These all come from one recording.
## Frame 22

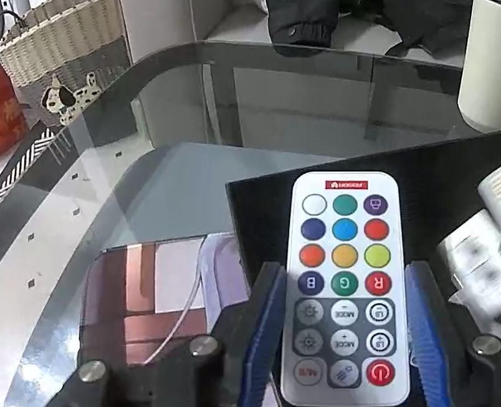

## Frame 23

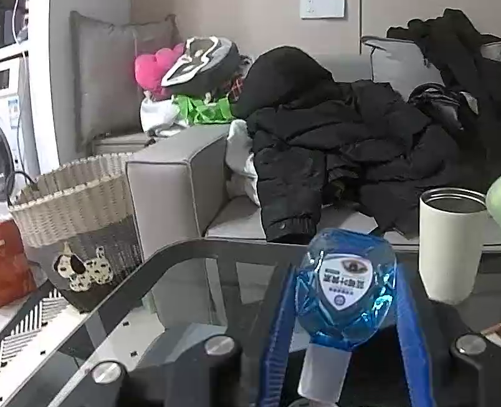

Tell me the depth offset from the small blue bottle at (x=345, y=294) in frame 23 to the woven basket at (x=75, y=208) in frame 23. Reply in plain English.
About 89.6 centimeters further away.
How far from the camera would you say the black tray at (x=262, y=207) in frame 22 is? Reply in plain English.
18.9 centimeters or so.
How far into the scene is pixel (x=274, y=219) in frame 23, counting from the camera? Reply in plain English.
81.8 centimeters.
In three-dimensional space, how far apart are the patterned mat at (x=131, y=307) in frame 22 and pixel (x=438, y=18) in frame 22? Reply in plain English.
roughly 68.7 centimeters
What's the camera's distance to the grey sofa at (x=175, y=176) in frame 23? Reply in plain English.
Depth: 82.6 centimeters.
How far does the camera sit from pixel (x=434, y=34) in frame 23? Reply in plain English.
Roughly 91.5 centimeters.
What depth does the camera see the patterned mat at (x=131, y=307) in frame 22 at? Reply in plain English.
Depth: 22.2 centimeters.
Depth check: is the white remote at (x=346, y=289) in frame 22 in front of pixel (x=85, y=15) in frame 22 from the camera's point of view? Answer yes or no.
Yes
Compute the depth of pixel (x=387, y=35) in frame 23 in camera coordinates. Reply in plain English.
Pixel (x=387, y=35) in frame 23 sits about 120.2 centimeters away.
